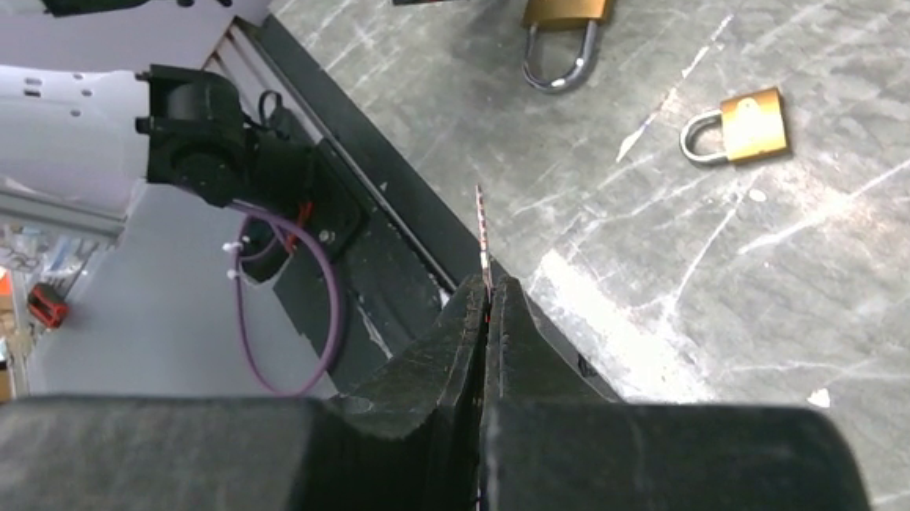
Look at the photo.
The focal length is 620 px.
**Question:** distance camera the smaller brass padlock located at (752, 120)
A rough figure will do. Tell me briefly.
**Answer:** The camera sees the smaller brass padlock located at (752, 120) at a depth of 33 cm.

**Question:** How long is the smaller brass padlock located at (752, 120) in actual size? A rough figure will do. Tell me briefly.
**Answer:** The estimated length of the smaller brass padlock located at (752, 120) is 6 cm.

